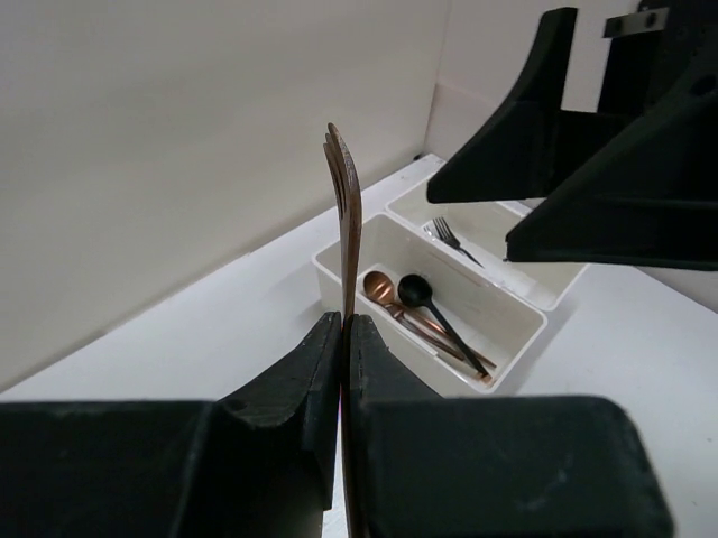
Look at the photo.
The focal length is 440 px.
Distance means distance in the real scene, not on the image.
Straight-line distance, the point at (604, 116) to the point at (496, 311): 364 millimeters.
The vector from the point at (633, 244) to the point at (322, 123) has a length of 553 millimeters.
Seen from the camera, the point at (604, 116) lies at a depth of 221 millimeters.
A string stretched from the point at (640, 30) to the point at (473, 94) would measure 609 millimeters.
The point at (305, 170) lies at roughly 680 millimeters from the camera.
